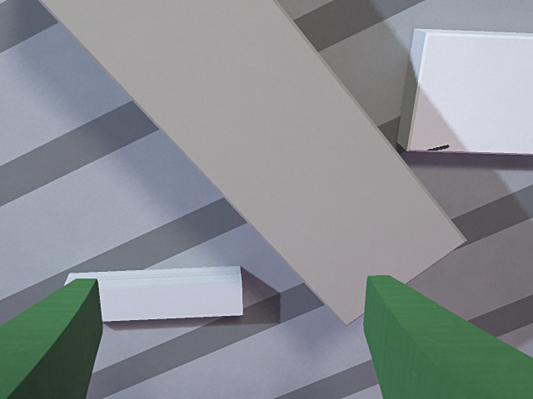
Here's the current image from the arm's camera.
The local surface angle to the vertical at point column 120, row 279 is 0 degrees.
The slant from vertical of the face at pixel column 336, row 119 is 90 degrees.
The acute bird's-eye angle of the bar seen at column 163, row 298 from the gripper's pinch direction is 1 degree.
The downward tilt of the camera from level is 67 degrees.
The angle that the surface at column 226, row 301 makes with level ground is 0 degrees.
